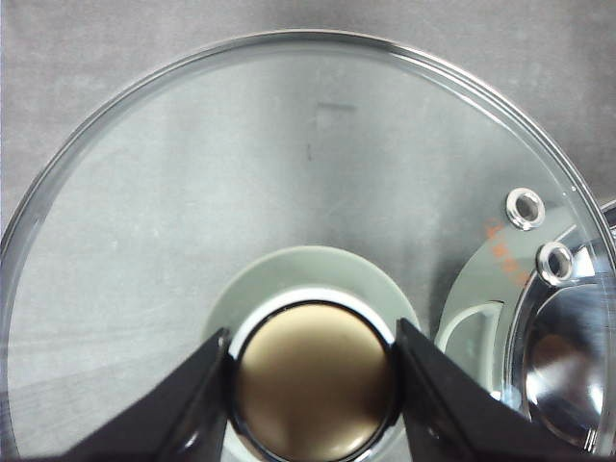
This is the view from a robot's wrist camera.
sensor-to-point at (x=138, y=45) distance - 42 cm
sensor-to-point at (x=143, y=103) distance - 16 cm
sensor-to-point at (x=220, y=216) distance - 42 cm
sensor-to-point at (x=352, y=156) distance - 43 cm
